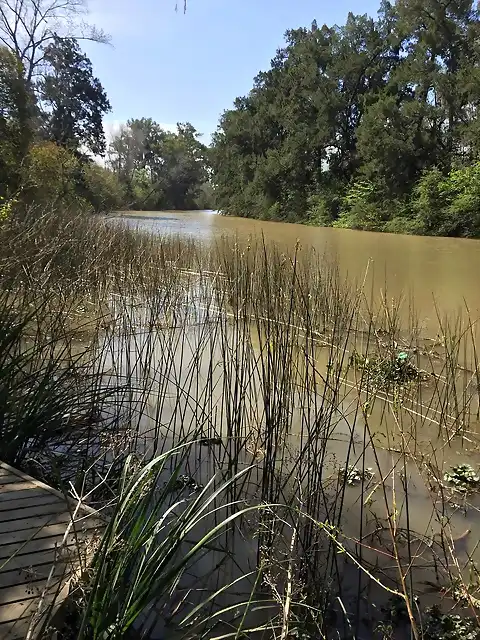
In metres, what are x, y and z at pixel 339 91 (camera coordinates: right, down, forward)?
(4.50, -10.33, 26.05)

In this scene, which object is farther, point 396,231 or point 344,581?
point 396,231

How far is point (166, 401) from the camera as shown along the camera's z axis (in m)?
3.94

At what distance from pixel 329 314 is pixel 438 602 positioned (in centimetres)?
316

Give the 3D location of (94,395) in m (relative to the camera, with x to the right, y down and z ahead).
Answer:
(-0.68, 0.35, 2.70)

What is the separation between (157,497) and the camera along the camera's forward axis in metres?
2.45

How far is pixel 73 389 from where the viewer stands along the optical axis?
283cm

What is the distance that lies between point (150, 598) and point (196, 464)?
64.1 inches

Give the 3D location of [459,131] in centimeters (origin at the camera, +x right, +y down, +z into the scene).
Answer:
(733, -630, 1925)

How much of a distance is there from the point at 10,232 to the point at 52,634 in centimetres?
345

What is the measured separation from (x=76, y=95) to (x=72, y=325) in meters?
22.7

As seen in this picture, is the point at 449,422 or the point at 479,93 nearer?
the point at 449,422

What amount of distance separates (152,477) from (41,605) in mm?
452

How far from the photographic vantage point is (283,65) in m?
32.2

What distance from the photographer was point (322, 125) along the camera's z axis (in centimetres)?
2617

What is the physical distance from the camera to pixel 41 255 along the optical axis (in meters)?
3.20

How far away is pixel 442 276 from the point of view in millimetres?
10367

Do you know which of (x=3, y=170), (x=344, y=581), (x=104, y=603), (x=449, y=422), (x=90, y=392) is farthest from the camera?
(x=3, y=170)

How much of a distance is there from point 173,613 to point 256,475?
109 centimetres

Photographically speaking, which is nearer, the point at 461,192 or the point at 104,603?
the point at 104,603

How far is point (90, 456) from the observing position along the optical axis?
8.30ft

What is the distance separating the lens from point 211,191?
44.5 meters

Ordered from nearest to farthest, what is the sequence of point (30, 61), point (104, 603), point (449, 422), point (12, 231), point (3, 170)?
point (104, 603)
point (449, 422)
point (12, 231)
point (3, 170)
point (30, 61)
